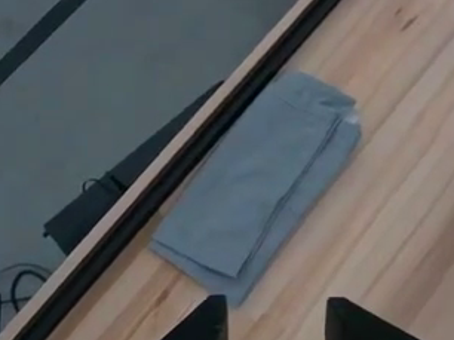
Figure out the length of the grey cloth at [275, 165].
251 millimeters

How wide does the hand have to open to take the grey cloth at [275, 165]?
118 millimeters

Camera-to-grey cloth at [275, 165] range?
506 millimeters

